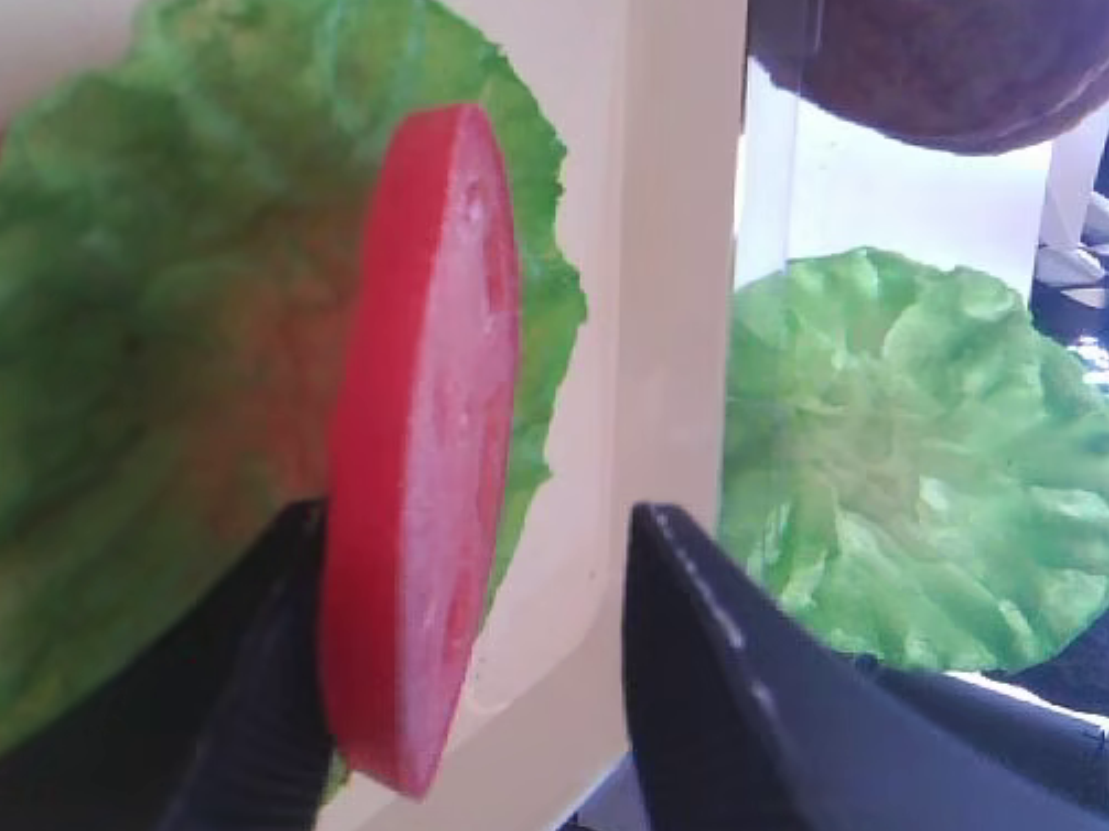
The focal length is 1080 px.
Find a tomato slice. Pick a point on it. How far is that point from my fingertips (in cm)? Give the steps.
Where the fingertips would meet: at (490, 548), depth ≈ 12.1 cm
Tomato slice: at (424, 481), depth ≈ 10.2 cm
Ahead = object depth - fingertip depth = 10.2 - 12.1 = -1.9 cm
Right of the fingertips ≈ -0.6 cm
Down from the fingertips ≈ -1.1 cm
Total distance = √(ahead² + right² + down²) = √((-1.9)² + (-0.6)² + (-1.1)²) = 2.3 cm
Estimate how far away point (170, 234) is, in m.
0.129
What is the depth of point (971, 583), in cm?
28.7
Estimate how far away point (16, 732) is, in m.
0.120
